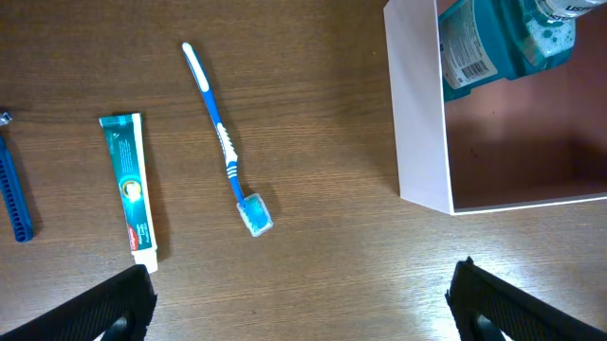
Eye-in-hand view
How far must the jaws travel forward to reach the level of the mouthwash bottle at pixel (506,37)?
0.138 m.

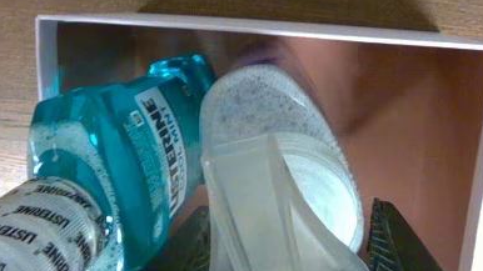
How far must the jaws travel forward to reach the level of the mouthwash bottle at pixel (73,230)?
0.013 m.

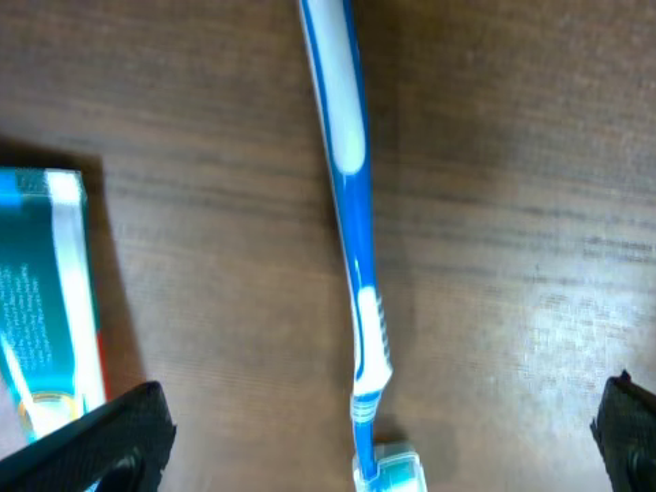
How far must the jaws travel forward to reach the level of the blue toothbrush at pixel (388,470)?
0.034 m.

